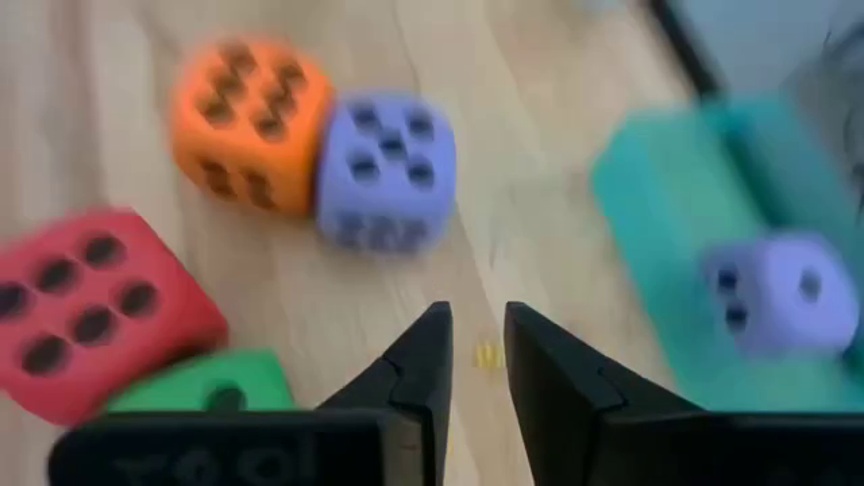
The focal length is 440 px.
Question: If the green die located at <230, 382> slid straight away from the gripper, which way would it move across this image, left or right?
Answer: left

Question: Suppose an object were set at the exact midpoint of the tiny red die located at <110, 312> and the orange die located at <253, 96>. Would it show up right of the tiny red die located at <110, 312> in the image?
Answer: yes

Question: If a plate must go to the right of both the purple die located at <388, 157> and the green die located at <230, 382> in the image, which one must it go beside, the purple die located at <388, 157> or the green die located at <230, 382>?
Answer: the purple die

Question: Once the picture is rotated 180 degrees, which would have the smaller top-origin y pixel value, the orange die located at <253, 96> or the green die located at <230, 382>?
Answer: the green die

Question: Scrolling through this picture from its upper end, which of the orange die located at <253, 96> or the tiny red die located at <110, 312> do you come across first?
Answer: the orange die

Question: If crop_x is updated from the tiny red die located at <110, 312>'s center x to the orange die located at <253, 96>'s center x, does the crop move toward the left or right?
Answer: right

